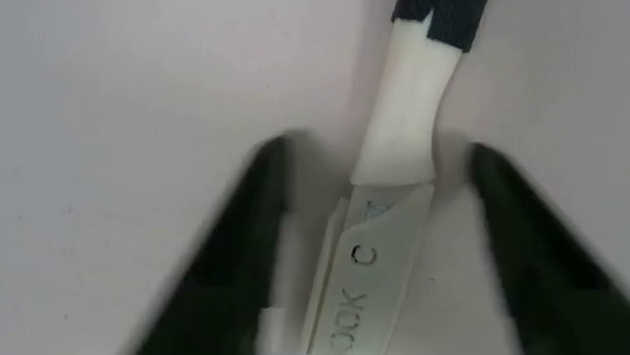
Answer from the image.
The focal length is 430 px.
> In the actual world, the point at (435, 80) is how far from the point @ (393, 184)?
roughly 3.1 centimeters
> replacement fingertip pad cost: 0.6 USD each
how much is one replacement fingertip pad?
One replacement fingertip pad costs 0.6 USD.
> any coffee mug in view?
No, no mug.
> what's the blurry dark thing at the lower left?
It looks like one of the gripper's fingers, out of focus.
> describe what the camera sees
A slim tool with a dark top end, a cream middle and a grey lettered lower part lies on a plain pale surface between two blurry dark gripper fingers.
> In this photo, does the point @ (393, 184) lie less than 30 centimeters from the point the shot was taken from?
Yes
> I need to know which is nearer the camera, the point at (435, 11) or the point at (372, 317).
The point at (435, 11), it seems.
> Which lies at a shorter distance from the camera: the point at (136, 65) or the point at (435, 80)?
The point at (435, 80) is the nearer one.
